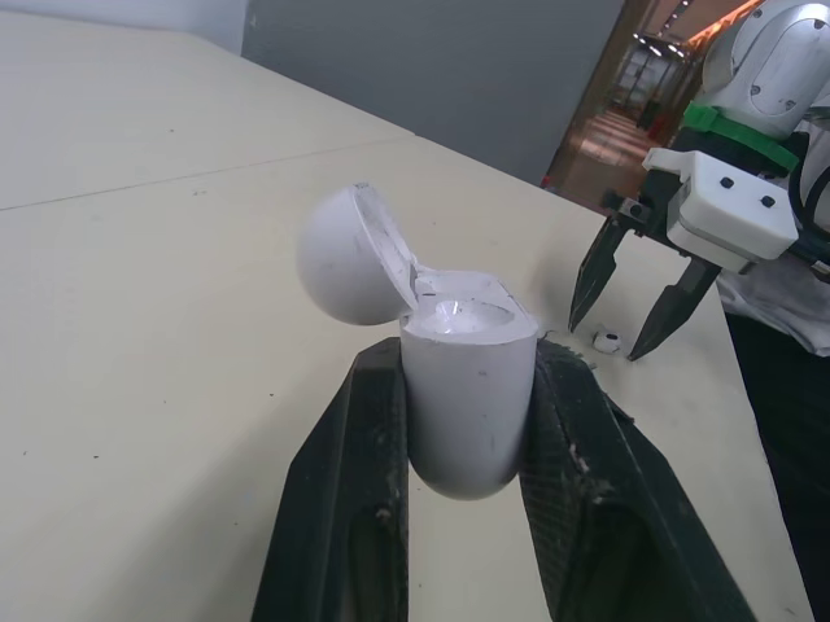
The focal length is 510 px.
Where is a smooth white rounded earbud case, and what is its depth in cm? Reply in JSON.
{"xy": [450, 391], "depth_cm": 7.2}
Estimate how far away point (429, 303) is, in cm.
8.0
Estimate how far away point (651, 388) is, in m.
0.288
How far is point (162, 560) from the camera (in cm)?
13.3
